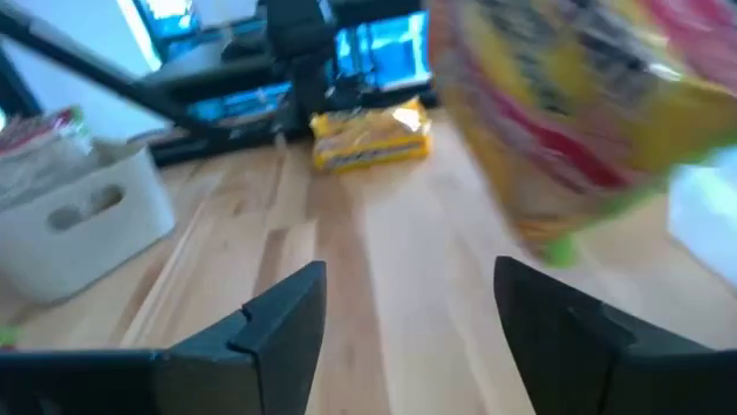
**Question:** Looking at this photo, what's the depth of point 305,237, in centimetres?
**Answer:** 32.0 centimeters

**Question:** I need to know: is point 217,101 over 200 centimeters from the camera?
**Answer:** no

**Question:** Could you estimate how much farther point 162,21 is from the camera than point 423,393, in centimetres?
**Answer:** 262.3 centimeters

